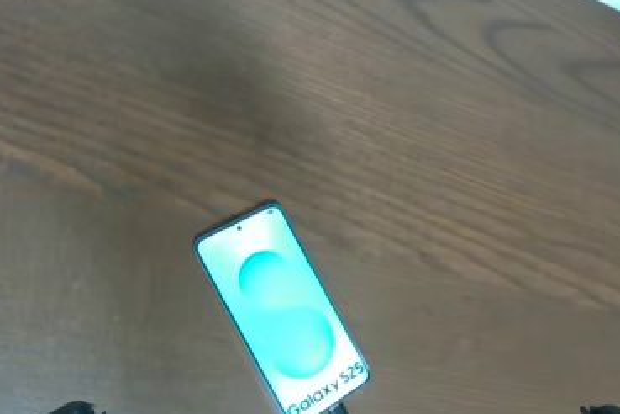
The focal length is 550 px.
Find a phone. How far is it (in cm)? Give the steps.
Pixel: (293, 332)
Endpoints: (233, 218), (332, 405)
Span in pixels = √((332 - 233)² + (405 - 218)²) = 212 px
Physical span ≈ 14.8 cm
Depth = focal length · physical span / span in pixels = 550 · 14.8 / 212 = 38.4 cm
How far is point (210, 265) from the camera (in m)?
0.371
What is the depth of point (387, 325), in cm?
42.0
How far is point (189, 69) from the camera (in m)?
0.402
